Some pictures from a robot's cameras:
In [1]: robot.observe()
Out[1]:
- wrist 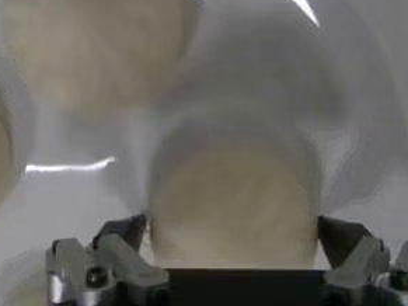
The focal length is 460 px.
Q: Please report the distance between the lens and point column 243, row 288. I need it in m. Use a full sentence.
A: The depth at point column 243, row 288 is 0.156m.
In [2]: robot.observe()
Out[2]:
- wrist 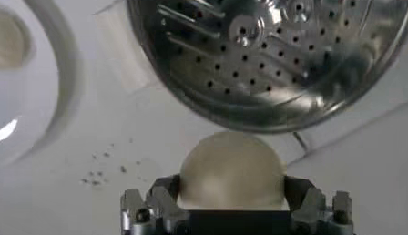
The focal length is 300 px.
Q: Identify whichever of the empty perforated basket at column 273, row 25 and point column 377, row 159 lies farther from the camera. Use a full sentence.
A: Of the empty perforated basket at column 273, row 25 and point column 377, row 159, the one farther from the camera is point column 377, row 159.
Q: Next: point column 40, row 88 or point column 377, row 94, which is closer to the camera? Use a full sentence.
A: Between point column 40, row 88 and point column 377, row 94, the lens is nearest to point column 40, row 88.
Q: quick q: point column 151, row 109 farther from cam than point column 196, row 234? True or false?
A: True.
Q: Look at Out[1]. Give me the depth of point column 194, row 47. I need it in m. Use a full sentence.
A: Seen from the camera, point column 194, row 47 lies at a depth of 0.223m.
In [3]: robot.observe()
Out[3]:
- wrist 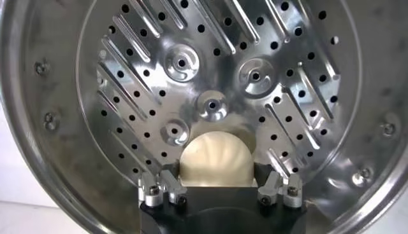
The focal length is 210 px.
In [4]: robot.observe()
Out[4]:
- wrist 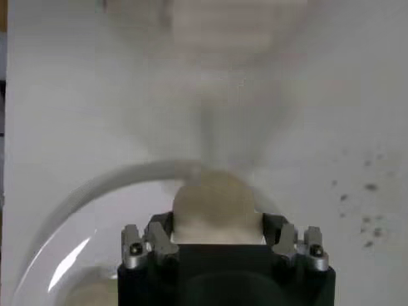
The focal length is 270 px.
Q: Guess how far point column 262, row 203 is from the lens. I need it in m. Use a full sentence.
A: In camera coordinates, point column 262, row 203 has a depth of 0.336m.
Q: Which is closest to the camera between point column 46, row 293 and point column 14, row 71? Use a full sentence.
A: Of point column 14, row 71 and point column 46, row 293, the one nearer the lens is point column 46, row 293.
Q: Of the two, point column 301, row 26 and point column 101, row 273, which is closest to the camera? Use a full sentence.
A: From the camera's viewpoint, the closer of point column 301, row 26 and point column 101, row 273 is point column 101, row 273.
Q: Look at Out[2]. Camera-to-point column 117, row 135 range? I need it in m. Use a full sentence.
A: Looking through the camera, point column 117, row 135 is about 0.528m away.
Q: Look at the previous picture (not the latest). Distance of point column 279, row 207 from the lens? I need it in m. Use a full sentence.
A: The z-distance from the camera to point column 279, row 207 is 0.144m.
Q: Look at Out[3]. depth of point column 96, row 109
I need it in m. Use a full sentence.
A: From where the picture was taken, point column 96, row 109 is about 0.222m away.
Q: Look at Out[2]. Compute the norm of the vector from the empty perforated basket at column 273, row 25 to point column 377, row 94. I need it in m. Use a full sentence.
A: Measured in 3D, the distance from the empty perforated basket at column 273, row 25 to point column 377, row 94 is 0.358m.
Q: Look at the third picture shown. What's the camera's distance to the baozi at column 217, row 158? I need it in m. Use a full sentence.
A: The z-distance from the camera to the baozi at column 217, row 158 is 0.223m.
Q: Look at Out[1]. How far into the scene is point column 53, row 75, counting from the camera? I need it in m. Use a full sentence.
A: The camera sees point column 53, row 75 at a depth of 0.209m.
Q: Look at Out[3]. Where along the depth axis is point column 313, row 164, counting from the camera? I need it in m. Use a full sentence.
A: Along the camera's viewing axis, point column 313, row 164 is 0.225m out.
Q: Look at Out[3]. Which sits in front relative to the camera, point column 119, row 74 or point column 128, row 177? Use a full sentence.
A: Measured from the camera, the closer of point column 119, row 74 and point column 128, row 177 is point column 119, row 74.
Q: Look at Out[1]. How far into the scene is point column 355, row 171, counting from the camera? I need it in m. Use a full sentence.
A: Point column 355, row 171 is at a depth of 0.235m.
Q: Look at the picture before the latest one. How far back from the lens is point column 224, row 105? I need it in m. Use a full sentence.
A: Point column 224, row 105 has a depth from the camera of 0.211m.
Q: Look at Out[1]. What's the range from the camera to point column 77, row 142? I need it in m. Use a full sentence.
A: As far as I can tell, point column 77, row 142 is 0.229m from the camera.
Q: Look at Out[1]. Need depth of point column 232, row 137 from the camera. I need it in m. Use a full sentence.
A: Point column 232, row 137 lies at roughly 0.240m from the camera.
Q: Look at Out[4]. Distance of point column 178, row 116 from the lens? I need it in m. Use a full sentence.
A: In camera coordinates, point column 178, row 116 has a depth of 0.342m.
